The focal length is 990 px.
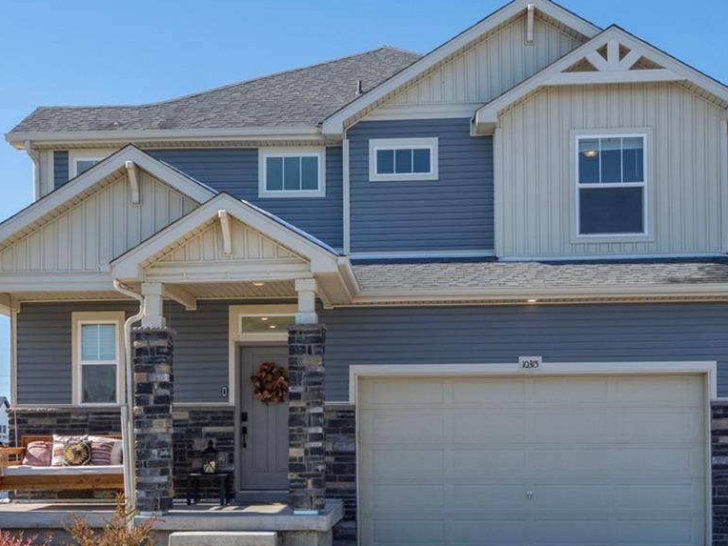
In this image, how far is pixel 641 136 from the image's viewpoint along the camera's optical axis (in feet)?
45.9

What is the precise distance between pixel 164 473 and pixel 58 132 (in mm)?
6083

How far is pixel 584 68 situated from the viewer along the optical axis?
1416 centimetres

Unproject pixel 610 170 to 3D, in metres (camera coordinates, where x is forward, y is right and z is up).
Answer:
(14.00, 3.43, 1.43)

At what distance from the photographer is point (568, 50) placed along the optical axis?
1484cm

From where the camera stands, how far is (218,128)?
1483cm

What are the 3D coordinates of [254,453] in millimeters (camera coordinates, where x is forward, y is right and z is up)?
(13724, -1531, -2523)

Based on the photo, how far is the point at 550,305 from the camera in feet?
42.2

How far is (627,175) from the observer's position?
45.8 feet

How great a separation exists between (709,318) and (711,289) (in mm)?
479

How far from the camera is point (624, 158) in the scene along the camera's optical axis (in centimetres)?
1401

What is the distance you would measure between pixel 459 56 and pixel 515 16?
3.24ft

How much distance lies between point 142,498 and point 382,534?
3.29 meters

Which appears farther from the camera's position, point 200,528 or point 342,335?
point 342,335

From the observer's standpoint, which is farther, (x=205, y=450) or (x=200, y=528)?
(x=205, y=450)

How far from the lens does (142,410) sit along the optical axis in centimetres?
1142

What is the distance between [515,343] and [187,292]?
431cm

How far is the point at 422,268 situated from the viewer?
13.8m

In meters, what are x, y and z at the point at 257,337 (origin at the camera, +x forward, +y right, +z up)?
(13.65, -1.47, -0.90)

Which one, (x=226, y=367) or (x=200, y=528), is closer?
(x=200, y=528)

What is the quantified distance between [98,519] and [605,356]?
21.8ft
